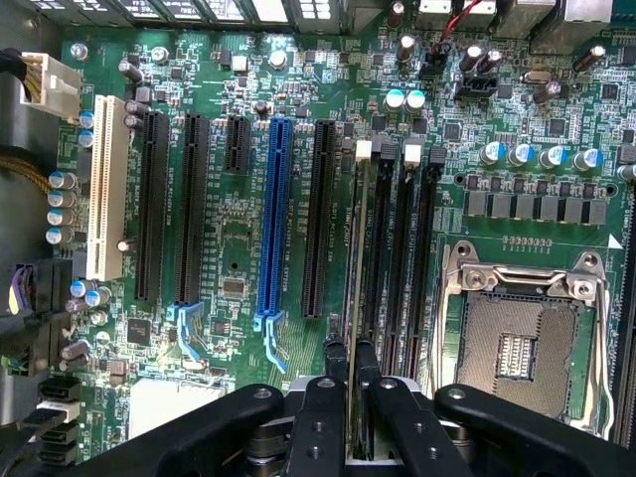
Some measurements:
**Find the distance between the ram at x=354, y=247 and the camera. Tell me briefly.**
The ram at x=354, y=247 is at a depth of 18.2 cm.

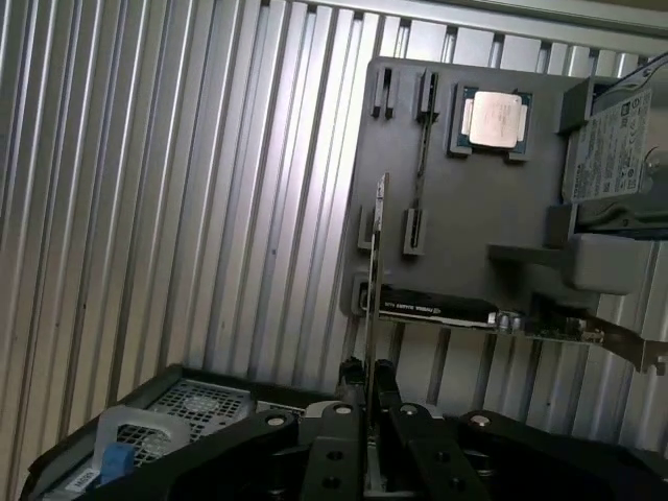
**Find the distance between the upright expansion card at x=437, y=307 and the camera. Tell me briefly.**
The upright expansion card at x=437, y=307 is at a depth of 27.2 cm.

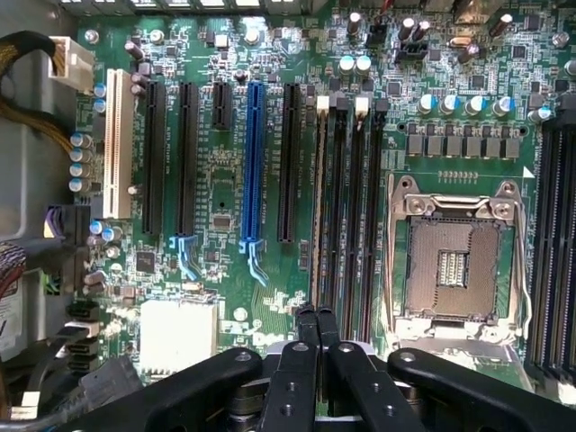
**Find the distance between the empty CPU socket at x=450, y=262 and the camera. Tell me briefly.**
The empty CPU socket at x=450, y=262 is at a depth of 20.0 cm.

